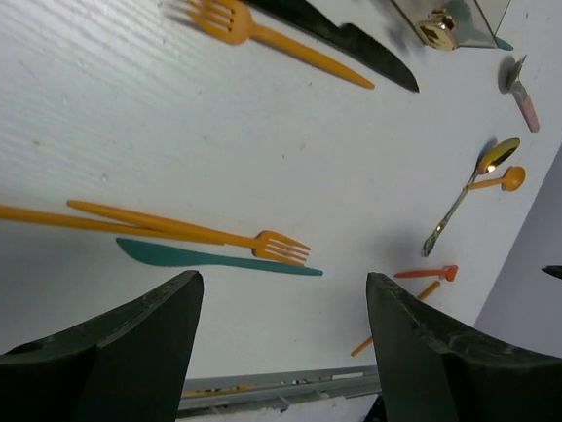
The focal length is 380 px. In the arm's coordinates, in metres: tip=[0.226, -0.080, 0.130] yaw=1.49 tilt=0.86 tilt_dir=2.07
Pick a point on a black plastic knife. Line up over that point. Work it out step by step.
Black plastic knife: pixel (348, 38)
Going straight down, the gripper lands at: (149, 201)
Error right in the image ≈ 0.162 m
Error up in the image ≈ 0.089 m
Image right, in the arm's axes = (cos(yaw), sin(yaw)) = (cos(1.49), sin(1.49)) = (0.081, 0.997)
Image up, in the arm's axes = (-sin(yaw), cos(yaw)) = (-0.997, 0.081)
Move = error right * image right + error up * image up = 0.162 * (0.081, 0.997) + 0.089 * (-0.997, 0.081) = (-0.076, 0.169) m
New position = tip + move = (0.226, -0.080) + (-0.076, 0.169) = (0.150, 0.089) m
Length of the move = sqrt((-0.076)^2 + 0.169^2) = 0.185 m
Already lined up (within 0.02 m)? 0.185 >= 0.02, so no
